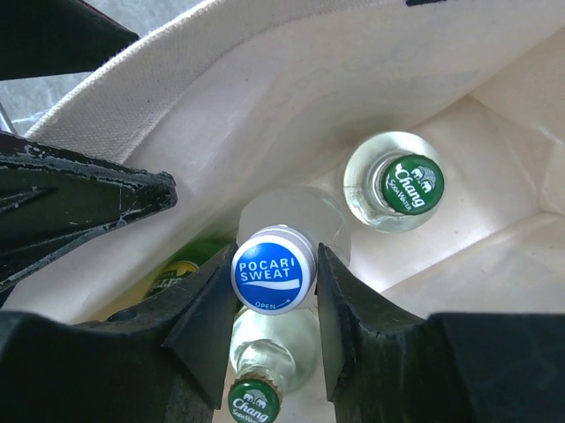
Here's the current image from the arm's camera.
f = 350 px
the surface at (26, 293) or the surface at (402, 102) nearer to camera Answer: surface at (26, 293)
What's the camera's distance to the surface at (513, 136)? [cm] Number only. Answer: 28.2
Could you estimate how far the surface at (294, 380) is from the camera? [cm] Number only. Answer: 20.3
How far does the surface at (513, 136) sit from the surface at (439, 306)? [cm] Number only. Answer: 15.2
What distance separates the surface at (493, 295) from the camera? [cm] Number only. Answer: 23.7
From where this photo was taken, how far away is the surface at (519, 277)? [cm] Number only. Answer: 23.5
In this picture, how far from the camera is the surface at (439, 306)? [cm] Number only. Answer: 26.3
